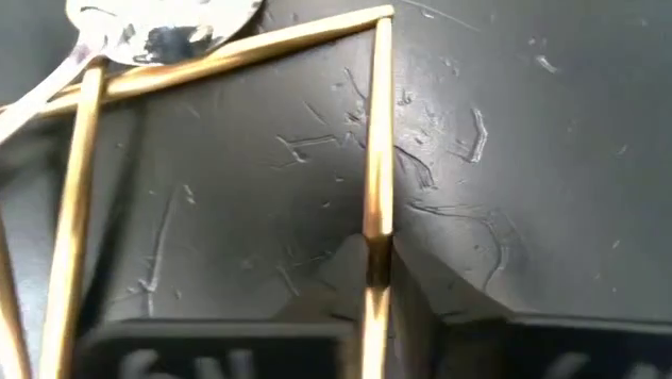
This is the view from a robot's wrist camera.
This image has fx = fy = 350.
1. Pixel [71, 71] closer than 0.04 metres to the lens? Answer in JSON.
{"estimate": false}
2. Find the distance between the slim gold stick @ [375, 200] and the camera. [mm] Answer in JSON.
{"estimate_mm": 92}
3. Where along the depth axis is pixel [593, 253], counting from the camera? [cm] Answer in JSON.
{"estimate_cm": 9.7}
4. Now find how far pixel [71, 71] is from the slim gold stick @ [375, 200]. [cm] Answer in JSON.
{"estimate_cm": 8.9}
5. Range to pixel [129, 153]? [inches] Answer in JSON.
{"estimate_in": 3.9}
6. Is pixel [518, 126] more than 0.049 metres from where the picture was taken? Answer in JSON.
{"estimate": true}
